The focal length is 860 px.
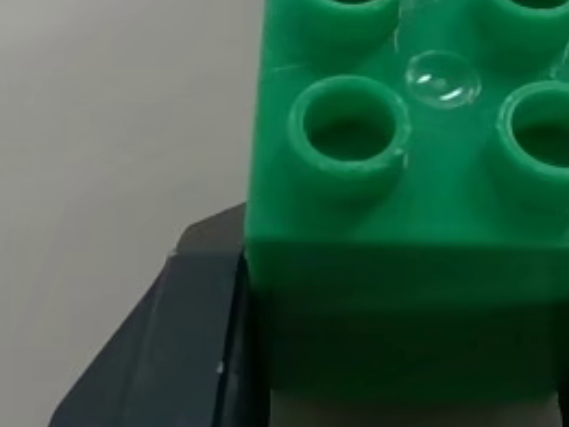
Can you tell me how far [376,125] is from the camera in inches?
2.79

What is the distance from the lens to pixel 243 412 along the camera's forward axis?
0.07 meters

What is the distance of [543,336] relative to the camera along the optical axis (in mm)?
76

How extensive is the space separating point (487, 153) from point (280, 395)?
1.47 inches

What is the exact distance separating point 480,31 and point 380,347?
3.0 cm

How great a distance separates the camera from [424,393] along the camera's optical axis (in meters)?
0.08

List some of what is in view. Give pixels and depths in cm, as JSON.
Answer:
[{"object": "green cube", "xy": [445, 151], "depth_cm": 7.0}]

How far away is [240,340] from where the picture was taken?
7.0cm

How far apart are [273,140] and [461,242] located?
18 mm

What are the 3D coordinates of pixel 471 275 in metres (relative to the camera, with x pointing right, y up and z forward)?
(0.015, -0.005, 0.069)

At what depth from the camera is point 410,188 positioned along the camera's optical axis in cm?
6.8

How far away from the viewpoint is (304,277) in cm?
7.1

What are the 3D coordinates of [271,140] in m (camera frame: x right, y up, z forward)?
(-0.001, 0.006, 0.072)

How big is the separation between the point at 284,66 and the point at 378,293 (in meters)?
0.02

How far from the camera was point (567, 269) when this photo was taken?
0.220 ft
